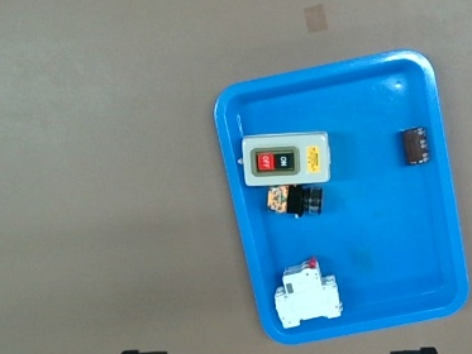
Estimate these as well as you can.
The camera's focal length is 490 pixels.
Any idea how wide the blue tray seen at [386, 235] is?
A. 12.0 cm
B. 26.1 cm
B.
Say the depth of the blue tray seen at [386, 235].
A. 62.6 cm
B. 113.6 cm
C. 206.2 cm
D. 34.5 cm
A.
